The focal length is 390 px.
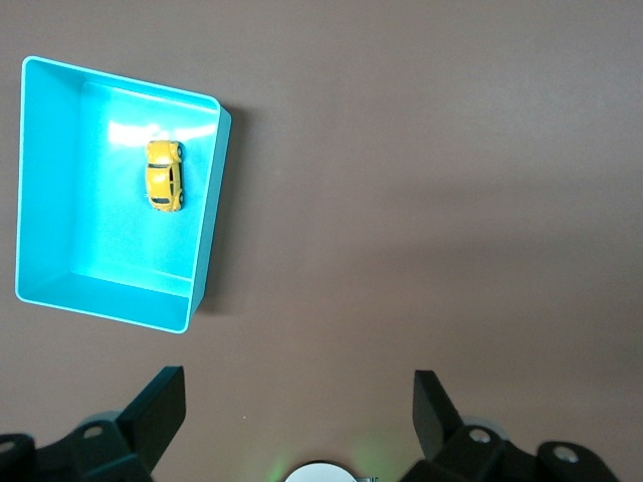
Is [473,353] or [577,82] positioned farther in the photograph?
[473,353]

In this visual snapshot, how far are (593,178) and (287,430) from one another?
0.652 meters

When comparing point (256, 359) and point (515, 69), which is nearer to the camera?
point (515, 69)

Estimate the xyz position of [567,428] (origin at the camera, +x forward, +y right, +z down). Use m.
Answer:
(0.689, 0.433, 0.327)

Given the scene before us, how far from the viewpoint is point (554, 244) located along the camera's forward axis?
611 millimetres

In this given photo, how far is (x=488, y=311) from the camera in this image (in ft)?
2.093

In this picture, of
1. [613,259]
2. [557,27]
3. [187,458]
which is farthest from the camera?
[187,458]

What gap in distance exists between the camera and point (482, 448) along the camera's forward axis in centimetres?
10.0

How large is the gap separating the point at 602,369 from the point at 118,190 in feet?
2.790

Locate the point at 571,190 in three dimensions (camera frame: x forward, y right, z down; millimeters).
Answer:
(590, 377, -84)

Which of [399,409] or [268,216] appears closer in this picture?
[268,216]

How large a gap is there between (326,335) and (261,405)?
176 mm

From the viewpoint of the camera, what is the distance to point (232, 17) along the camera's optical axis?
53.9 centimetres

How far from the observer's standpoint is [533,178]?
58.7cm

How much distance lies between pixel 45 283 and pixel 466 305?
2.141ft

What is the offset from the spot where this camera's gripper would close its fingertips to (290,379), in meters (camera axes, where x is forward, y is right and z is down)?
(0.506, -0.048, 0.169)

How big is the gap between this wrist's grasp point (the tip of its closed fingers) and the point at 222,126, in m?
0.440

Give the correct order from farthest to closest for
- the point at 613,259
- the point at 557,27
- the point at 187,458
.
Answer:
the point at 187,458 → the point at 613,259 → the point at 557,27

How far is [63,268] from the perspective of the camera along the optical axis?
2.003 feet

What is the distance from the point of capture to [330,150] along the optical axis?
1.904ft

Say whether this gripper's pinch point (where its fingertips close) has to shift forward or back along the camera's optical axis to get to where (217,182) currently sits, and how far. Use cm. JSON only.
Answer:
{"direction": "forward", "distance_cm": 40.3}

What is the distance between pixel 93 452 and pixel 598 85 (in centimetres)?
70.3

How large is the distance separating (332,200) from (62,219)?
1.340 feet

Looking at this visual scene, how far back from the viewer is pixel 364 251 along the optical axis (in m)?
0.616

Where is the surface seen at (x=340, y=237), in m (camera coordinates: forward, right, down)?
(0.612, 0.024, -0.012)

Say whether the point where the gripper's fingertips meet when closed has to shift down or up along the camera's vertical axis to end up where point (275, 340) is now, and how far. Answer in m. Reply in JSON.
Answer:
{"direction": "down", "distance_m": 0.098}

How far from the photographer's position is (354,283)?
24.76 inches
